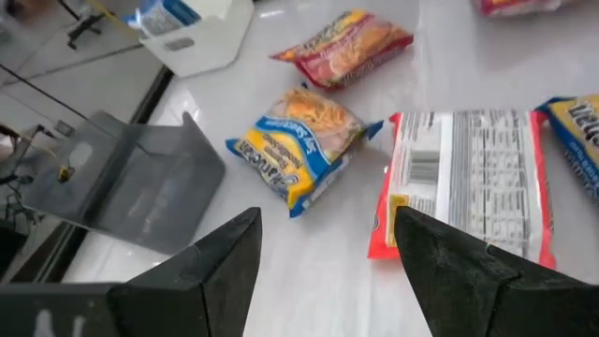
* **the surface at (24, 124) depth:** 288 cm.
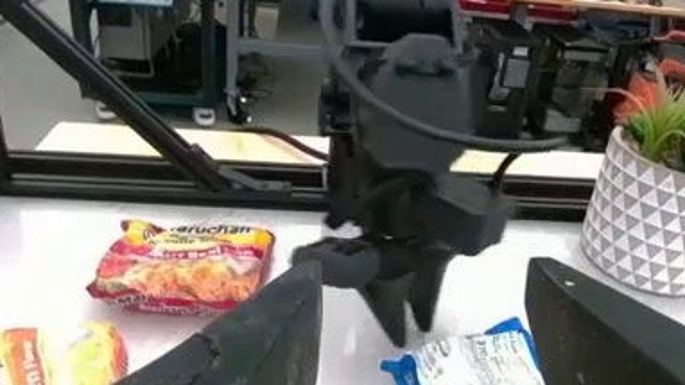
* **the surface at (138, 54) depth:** 263 cm.
